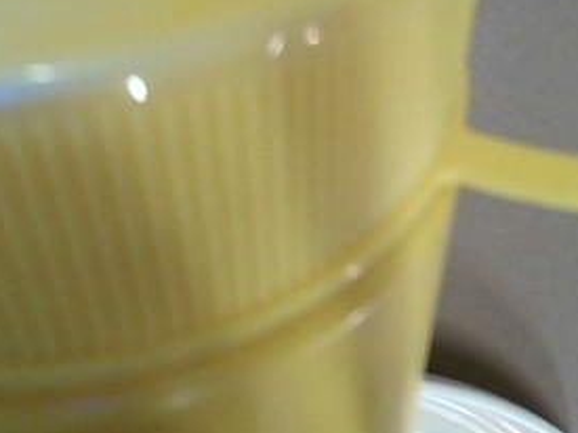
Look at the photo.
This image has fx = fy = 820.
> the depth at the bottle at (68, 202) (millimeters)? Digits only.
109
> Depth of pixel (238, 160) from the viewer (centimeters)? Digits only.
12.2
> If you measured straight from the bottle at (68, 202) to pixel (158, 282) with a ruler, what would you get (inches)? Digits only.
0.7
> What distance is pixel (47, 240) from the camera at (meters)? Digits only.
0.107
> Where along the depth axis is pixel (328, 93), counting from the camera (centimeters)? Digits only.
13.0
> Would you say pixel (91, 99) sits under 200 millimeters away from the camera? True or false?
True
